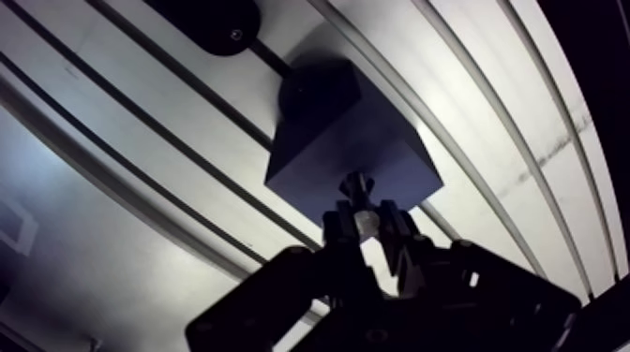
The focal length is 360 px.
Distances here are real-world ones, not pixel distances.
[request] Next, the distance between pixel x=367, y=212 and pixel x=188, y=95. A rough figure will do.
[reply] 16 cm
[request] Next, the distance between pixel x=139, y=174 and pixel x=360, y=177. A rough figure will do.
[reply] 20 cm
[request] Next, the distance between pixel x=87, y=126 and pixel x=589, y=185. A rough figure will do.
[reply] 47 cm
[request] What is the depth value of pixel x=360, y=177? A rough figure will do.
[reply] 19 cm
[request] Where along the depth axis is pixel x=188, y=95, counting from the camera? A rough figure will do.
[reply] 25 cm
